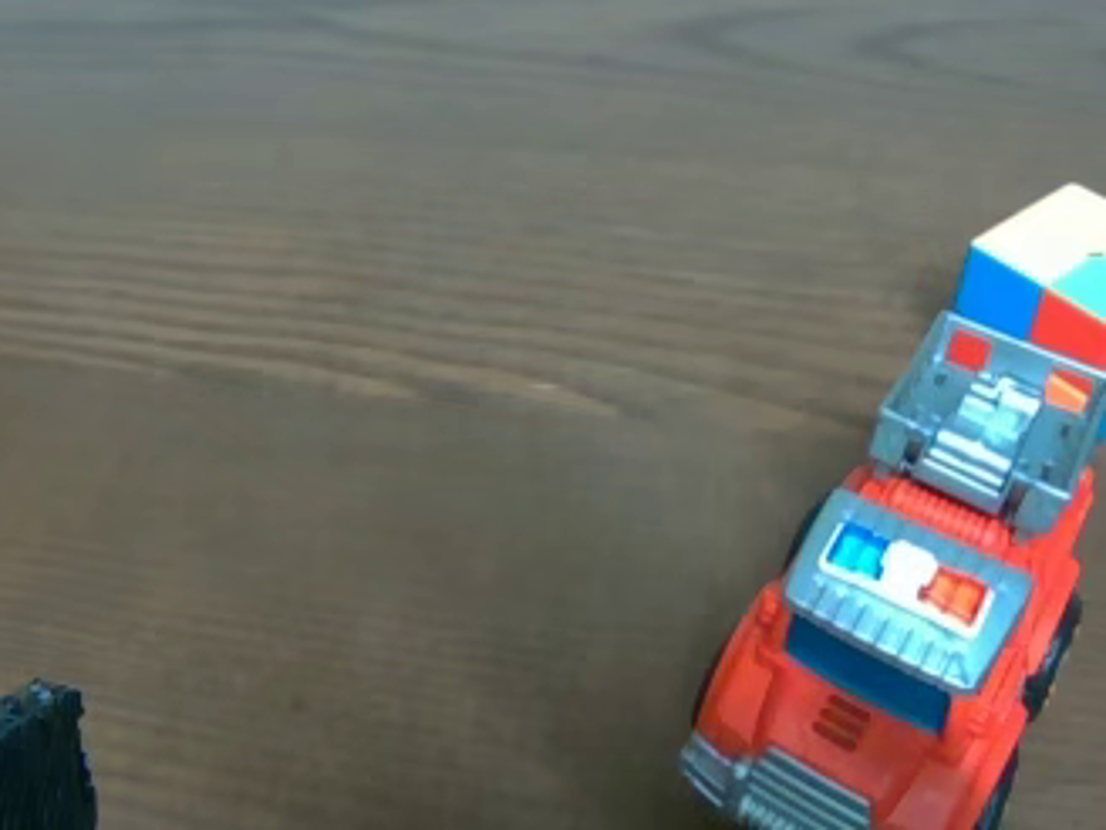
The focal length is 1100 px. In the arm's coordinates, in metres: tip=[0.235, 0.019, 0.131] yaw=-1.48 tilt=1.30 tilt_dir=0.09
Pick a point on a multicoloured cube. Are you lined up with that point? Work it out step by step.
Multicoloured cube: pixel (1084, 278)
Spot straight below the gripper: below the image
Offset right in the image ≈ 0.131 m
Offset up in the image ≈ 0.186 m
Image right, in the arm's axes = (cos(yaw), sin(yaw)) = (cos(-1.48), sin(-1.48)) = (0.091, -0.996)
Image up, in the arm's axes = (-sin(yaw), cos(yaw)) = (0.996, 0.091)
Move = offset right · image right + offset up · image up = 0.131 · (0.091, -0.996) + 0.186 · (0.996, 0.091) = (0.197, -0.114) m
Goal = tip + move = (0.235, 0.019) + (0.197, -0.114) = (0.432, -0.095) m
Length of the move = √(0.197² + (-0.114)²) = 0.228 m
Lined up (within 0.02 m)? 0.228 ≥ 0.02, so no
